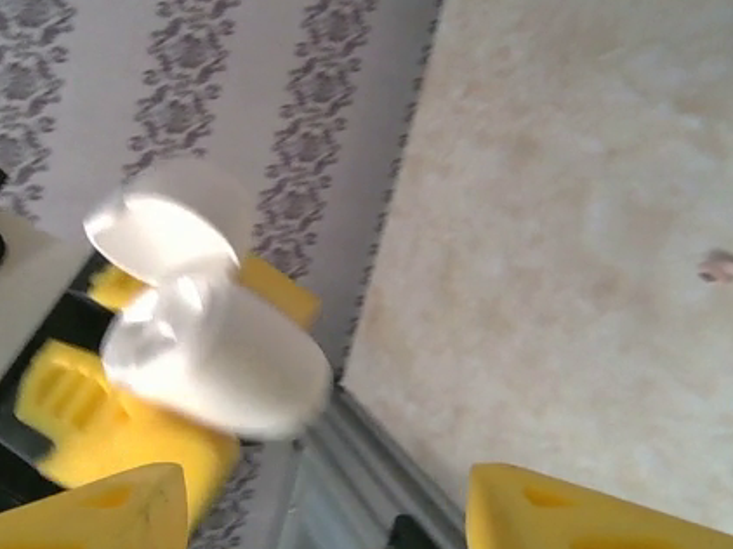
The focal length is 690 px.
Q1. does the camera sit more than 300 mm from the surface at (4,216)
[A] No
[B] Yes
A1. A

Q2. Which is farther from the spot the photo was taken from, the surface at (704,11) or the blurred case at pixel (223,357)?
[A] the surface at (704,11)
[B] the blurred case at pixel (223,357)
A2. A

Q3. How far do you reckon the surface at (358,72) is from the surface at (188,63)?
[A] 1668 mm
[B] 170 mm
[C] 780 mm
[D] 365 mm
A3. B

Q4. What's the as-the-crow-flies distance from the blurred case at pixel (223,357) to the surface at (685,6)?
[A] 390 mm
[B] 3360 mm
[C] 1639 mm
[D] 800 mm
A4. A

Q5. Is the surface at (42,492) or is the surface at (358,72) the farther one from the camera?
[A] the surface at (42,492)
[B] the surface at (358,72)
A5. B

